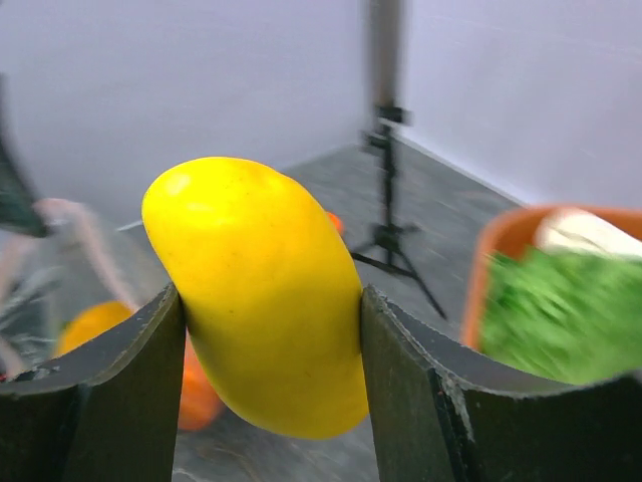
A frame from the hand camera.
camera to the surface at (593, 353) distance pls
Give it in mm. 271 mm.
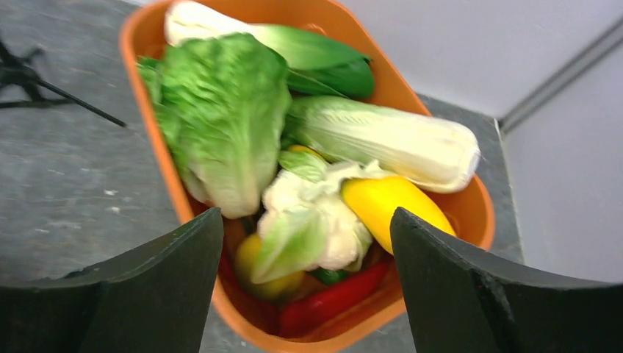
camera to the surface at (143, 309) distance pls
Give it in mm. 77 mm.
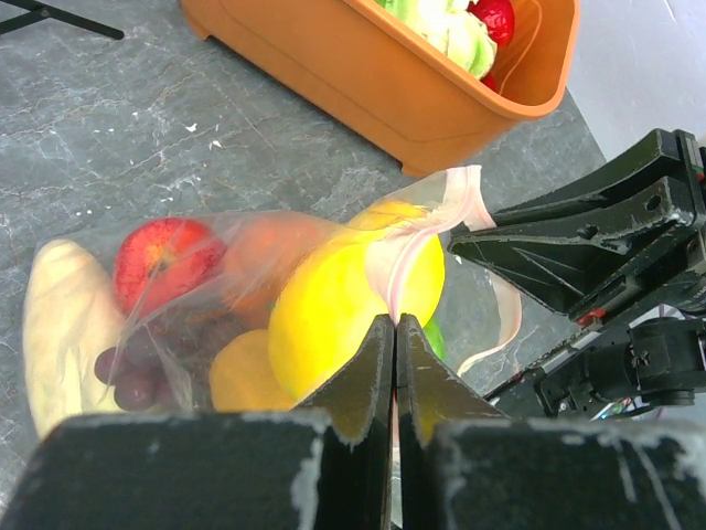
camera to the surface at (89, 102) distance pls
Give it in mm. 423 mm.
